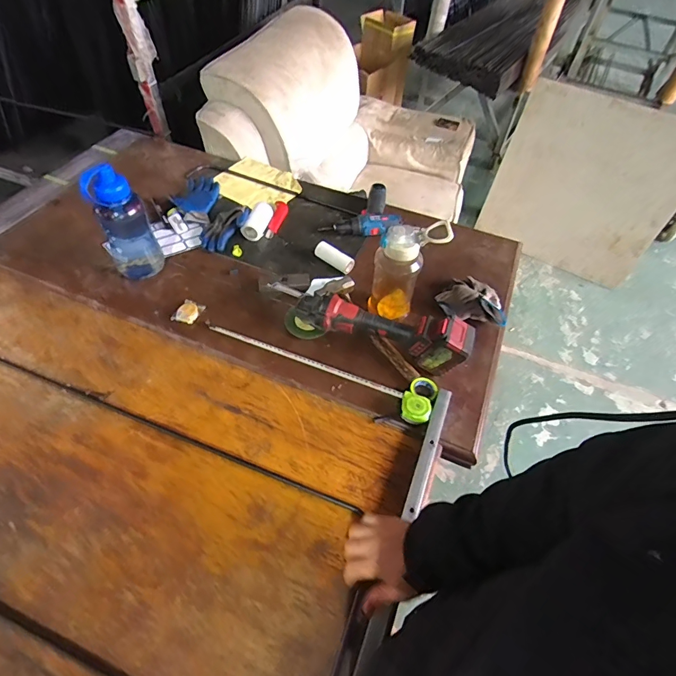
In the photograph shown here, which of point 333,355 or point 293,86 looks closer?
point 333,355

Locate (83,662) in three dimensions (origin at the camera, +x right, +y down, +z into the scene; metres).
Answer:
(-0.357, 0.454, 0.578)

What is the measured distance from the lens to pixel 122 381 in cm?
84.2

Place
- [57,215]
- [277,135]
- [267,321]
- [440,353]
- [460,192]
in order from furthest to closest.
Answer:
[460,192]
[277,135]
[57,215]
[267,321]
[440,353]

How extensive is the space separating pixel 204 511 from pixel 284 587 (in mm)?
181

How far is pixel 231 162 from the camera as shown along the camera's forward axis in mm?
1386

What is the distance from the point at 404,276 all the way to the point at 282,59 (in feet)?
3.89

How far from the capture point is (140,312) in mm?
947

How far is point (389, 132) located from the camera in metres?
2.09

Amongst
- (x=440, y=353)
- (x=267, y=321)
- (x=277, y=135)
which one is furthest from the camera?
(x=277, y=135)

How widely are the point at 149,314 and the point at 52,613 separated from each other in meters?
0.57

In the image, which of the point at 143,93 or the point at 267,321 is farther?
the point at 143,93

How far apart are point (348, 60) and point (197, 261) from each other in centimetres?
131.6

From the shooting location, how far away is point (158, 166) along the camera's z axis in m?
1.35

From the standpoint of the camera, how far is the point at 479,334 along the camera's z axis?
37.45 inches

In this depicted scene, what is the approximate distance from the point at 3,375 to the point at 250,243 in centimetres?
63.3

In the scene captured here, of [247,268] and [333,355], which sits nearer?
[333,355]

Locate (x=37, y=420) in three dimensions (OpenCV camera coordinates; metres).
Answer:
(-0.566, 0.155, 0.778)

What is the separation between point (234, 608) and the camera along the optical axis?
62.2cm

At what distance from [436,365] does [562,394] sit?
46.92 inches

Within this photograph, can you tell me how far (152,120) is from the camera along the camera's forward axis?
1559 mm

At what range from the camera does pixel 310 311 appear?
88.3 cm

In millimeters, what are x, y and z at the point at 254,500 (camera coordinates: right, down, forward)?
(-144, 282, 717)
